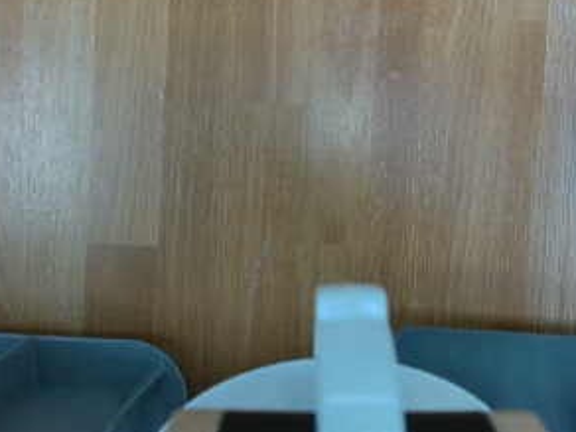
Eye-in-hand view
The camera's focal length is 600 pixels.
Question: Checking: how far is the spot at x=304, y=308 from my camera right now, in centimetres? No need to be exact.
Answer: roughly 24cm

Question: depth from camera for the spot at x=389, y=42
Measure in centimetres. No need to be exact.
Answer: roughly 23cm

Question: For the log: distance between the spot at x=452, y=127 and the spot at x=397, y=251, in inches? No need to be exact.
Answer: roughly 2in

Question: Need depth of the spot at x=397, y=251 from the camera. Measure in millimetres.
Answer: roughly 240mm

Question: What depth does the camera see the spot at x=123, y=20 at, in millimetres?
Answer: roughly 233mm

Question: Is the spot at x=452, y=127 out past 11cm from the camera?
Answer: yes

